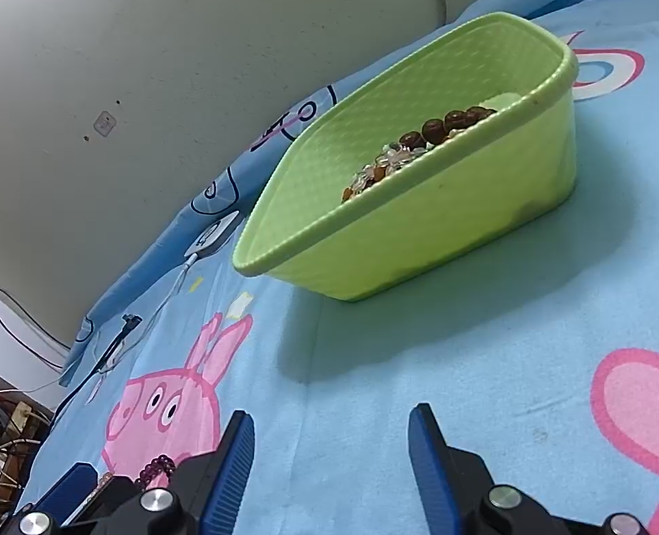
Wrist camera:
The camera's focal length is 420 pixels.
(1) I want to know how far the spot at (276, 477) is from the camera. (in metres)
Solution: Close to 0.157 metres.
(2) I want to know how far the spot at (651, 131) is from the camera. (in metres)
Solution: Close to 0.133 metres.
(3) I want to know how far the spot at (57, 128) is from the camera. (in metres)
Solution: Close to 0.459 metres.
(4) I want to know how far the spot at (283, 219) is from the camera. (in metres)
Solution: Close to 0.236 metres.
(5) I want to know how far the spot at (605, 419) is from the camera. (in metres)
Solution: Close to 0.086 metres.
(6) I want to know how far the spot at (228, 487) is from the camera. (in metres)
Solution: Close to 0.087 metres.
